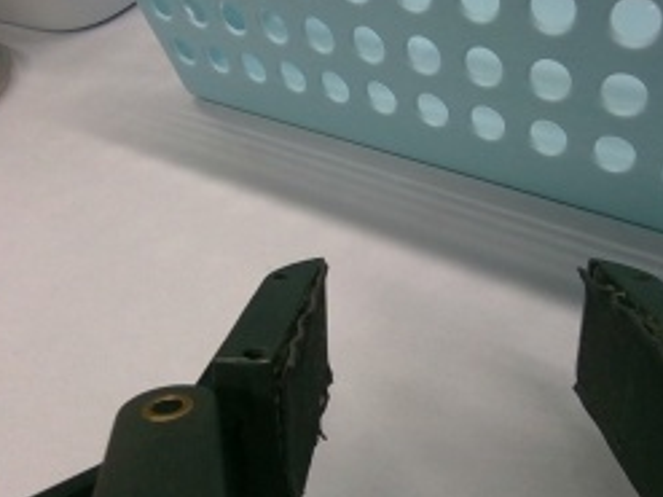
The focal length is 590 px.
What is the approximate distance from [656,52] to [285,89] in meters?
0.104

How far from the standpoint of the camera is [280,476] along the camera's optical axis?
2.81 inches

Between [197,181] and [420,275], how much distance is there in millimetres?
80

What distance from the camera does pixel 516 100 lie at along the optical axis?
0.410 ft

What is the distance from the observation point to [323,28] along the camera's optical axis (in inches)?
5.72

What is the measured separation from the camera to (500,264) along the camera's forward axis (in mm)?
136

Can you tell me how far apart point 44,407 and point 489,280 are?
0.354 ft

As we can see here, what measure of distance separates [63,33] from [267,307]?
0.783 ft

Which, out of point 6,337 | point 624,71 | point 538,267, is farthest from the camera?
point 6,337

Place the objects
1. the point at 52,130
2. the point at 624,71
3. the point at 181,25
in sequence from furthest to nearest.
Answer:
the point at 52,130
the point at 181,25
the point at 624,71

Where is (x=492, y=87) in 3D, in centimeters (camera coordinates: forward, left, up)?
(12.6, -3.6, 3.6)

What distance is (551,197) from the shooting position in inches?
5.54

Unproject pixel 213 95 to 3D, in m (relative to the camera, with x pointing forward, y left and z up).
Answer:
(0.203, 0.039, 0.051)

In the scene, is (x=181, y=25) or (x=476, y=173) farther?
(x=181, y=25)

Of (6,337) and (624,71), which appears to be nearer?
(624,71)

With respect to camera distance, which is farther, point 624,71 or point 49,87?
point 49,87

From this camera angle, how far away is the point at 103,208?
18.6cm

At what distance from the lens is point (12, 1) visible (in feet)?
0.870

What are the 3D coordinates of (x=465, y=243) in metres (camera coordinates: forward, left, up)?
(0.143, -0.034, 0.001)

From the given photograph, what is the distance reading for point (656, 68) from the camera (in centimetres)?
10.0

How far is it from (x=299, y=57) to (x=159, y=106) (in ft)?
0.252

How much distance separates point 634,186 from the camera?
122 mm

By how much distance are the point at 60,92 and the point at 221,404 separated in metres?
0.206
